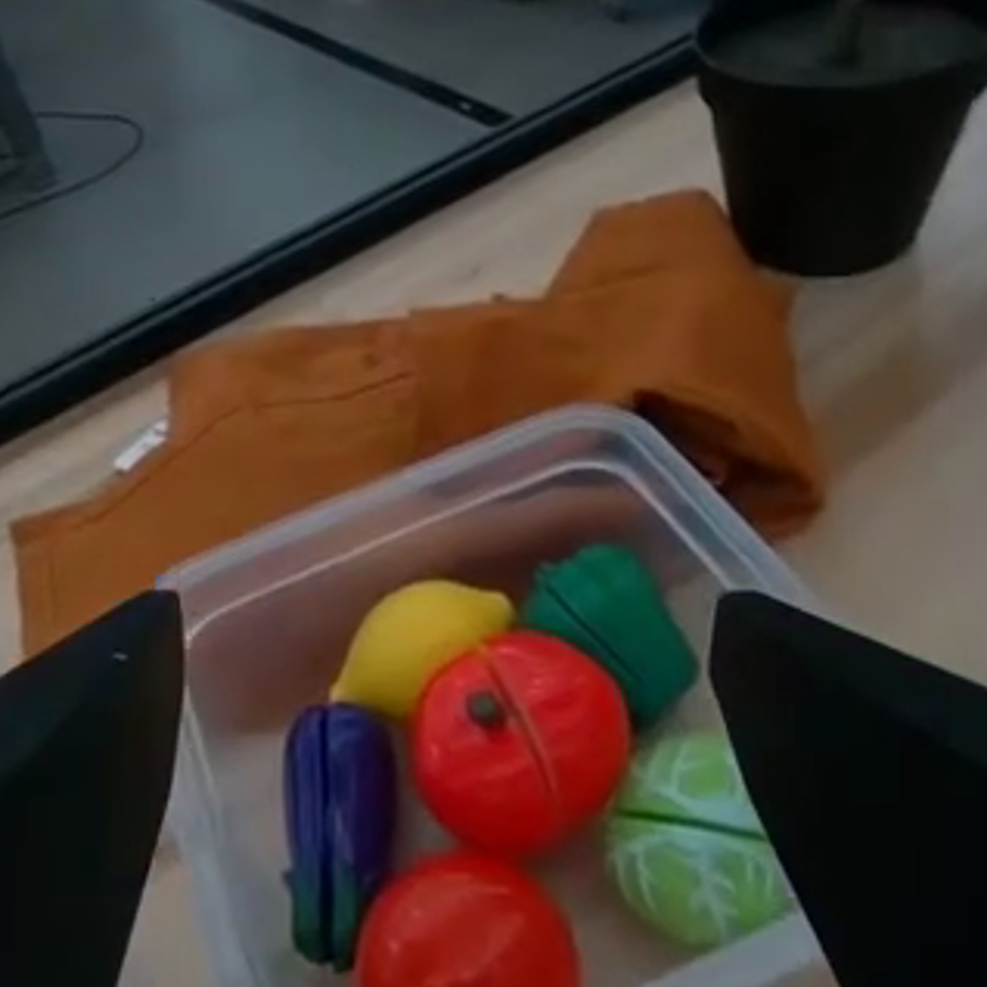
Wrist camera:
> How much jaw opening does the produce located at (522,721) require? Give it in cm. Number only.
5.8
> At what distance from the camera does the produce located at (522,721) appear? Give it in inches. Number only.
10.1
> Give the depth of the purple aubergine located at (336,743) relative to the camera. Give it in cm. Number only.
28.9
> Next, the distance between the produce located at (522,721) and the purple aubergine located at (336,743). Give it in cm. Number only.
6.0
